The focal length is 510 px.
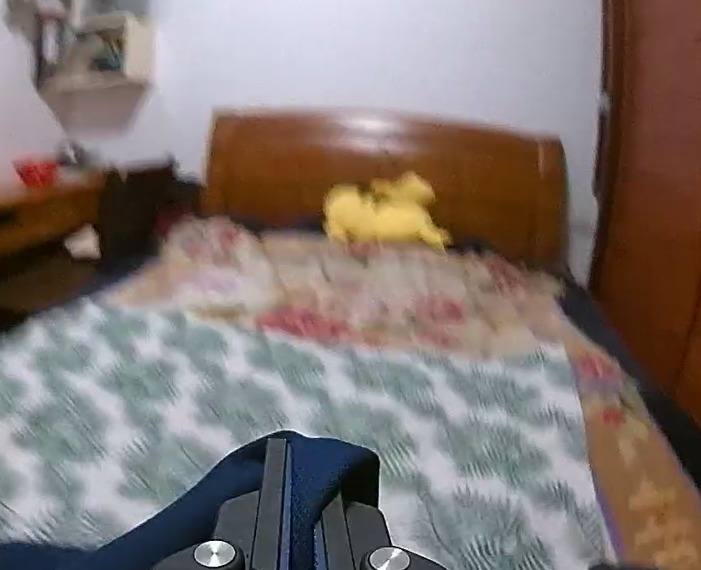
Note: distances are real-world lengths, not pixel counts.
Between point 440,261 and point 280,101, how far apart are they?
98.9 cm

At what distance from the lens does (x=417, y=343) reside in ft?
3.742

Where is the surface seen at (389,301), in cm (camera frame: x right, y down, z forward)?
(11.0, 4.6, 142.9)

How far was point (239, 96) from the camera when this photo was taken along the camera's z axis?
6.816 ft

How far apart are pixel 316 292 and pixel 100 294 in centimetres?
60.8

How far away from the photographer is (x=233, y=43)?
79.40 inches

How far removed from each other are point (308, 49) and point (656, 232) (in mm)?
1522

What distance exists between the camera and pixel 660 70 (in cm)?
115.1

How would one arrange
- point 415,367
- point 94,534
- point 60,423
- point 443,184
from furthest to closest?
point 443,184 → point 415,367 → point 60,423 → point 94,534

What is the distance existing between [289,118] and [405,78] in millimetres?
508

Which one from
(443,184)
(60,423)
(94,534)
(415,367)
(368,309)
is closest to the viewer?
(94,534)

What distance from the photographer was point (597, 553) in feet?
1.652

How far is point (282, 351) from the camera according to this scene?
103.3cm

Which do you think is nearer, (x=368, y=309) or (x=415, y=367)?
(x=415, y=367)

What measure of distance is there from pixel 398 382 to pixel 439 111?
4.598 ft

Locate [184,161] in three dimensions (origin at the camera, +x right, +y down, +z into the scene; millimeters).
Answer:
(-741, -571, 2185)

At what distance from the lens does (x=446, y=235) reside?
1.763 metres

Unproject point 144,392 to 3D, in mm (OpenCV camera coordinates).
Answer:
(-351, 183, 808)

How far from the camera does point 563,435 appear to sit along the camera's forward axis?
0.740 meters

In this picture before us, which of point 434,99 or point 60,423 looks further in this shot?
point 434,99

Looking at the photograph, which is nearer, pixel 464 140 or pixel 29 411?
pixel 29 411

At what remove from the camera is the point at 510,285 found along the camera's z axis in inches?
63.79

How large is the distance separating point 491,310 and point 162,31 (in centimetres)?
186.5
